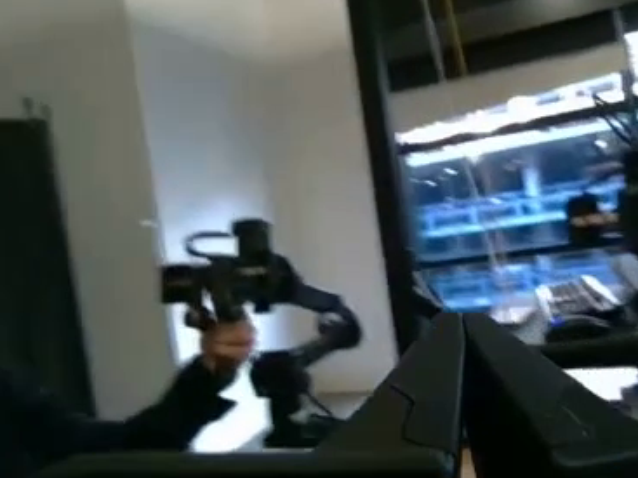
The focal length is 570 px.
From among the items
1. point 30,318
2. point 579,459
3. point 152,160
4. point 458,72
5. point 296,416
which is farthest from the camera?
point 458,72

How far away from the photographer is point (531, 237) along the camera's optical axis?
11.993ft

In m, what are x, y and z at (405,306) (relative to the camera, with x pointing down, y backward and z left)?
(0.102, -0.847, -0.134)

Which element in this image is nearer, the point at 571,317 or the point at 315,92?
the point at 571,317

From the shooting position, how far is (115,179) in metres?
3.244

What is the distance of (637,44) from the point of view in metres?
3.229

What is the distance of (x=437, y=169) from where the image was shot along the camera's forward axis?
3.883 metres

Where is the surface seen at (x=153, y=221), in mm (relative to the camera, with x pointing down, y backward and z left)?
(-95, -3223, 866)

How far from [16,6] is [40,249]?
5.793 ft

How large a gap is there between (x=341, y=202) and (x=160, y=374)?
58.59 inches

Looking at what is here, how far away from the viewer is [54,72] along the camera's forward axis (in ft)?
10.711

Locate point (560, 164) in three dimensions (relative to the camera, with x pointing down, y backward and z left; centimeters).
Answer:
(-49.4, -351.9, -159.0)

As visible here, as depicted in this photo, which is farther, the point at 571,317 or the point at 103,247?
the point at 103,247

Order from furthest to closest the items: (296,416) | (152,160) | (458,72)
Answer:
(458,72)
(152,160)
(296,416)

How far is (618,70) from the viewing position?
331.4cm

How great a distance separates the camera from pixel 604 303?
1.198 meters

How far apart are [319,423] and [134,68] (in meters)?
2.700

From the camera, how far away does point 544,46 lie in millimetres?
3468

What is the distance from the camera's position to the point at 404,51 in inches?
150.77

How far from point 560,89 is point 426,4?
41.58 inches

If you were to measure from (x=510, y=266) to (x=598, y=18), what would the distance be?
5.578 ft

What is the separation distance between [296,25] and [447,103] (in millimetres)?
1134

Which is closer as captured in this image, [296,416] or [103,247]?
[296,416]
